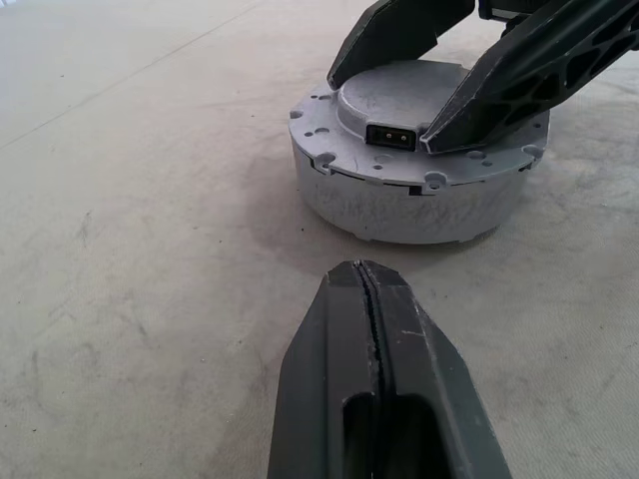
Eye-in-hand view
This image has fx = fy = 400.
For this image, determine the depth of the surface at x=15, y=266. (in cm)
It's about 13.1 centimeters away.
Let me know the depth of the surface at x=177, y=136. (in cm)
About 19.5 centimeters from the camera.
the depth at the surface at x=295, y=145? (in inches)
That's 5.2 inches.
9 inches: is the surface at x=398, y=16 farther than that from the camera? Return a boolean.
False
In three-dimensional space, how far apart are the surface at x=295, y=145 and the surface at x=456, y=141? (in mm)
It's about 51 millimeters.
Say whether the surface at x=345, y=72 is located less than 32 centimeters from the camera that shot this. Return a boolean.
True
